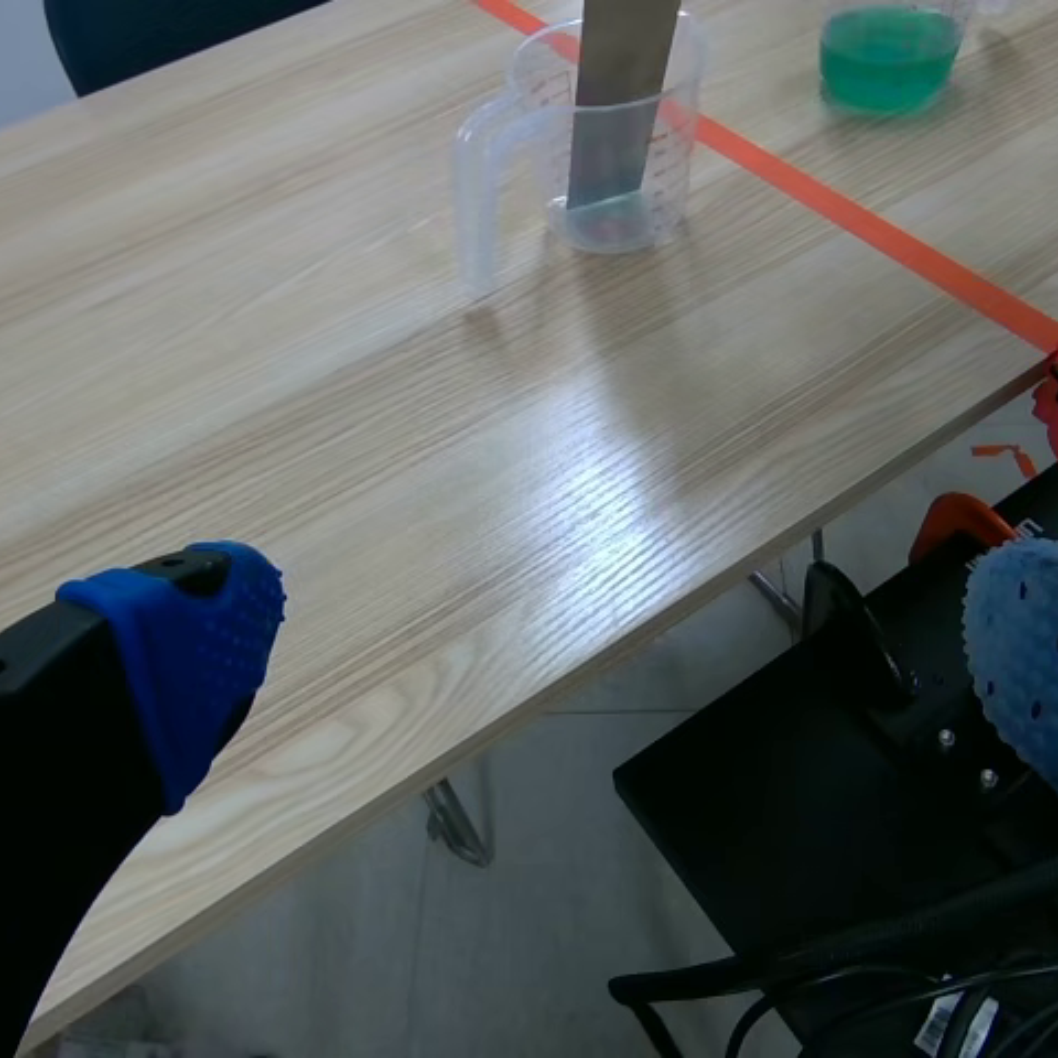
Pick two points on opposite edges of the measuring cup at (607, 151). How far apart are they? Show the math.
Actual span ≈ 11.3 cm
Endpoints: (456, 164), (693, 145)
Span in pixels = sqrt((693 - 456)^2 + (164 - 145)^2) = 238 px
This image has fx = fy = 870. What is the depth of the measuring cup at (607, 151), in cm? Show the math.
Distance = focal length * actual span / span in pixels = 870 * 11.3 / 238 = 41.3 cm
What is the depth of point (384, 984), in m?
0.93
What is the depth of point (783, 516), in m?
0.34
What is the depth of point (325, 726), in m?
0.31
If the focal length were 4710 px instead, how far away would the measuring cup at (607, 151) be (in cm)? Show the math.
Distance = focal length * actual span / span in pixels = 4710 * 11.3 / 238 = 223.6 cm
